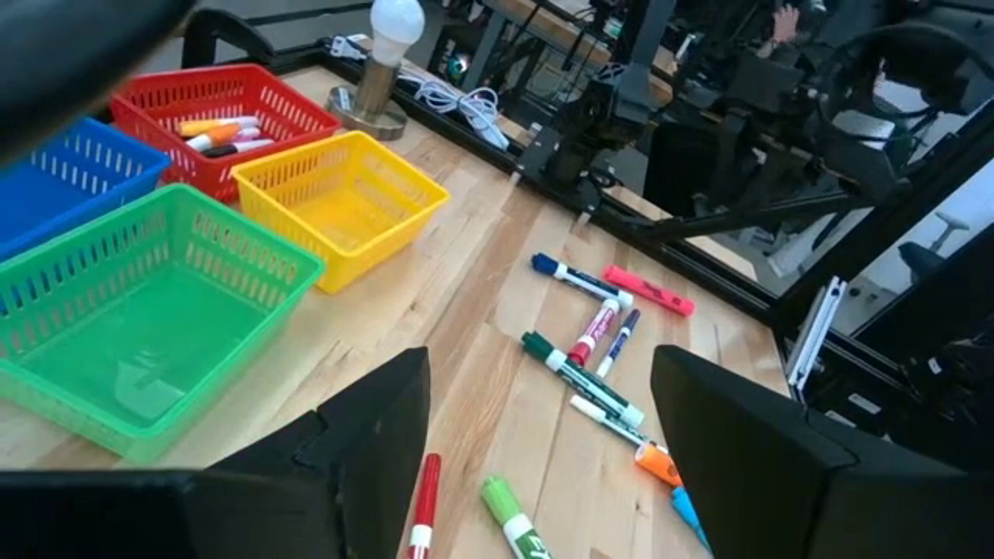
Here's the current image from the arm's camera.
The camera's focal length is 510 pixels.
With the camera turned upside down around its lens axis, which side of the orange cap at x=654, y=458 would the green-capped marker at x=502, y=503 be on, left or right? Right.
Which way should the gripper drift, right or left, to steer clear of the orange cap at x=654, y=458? Left.
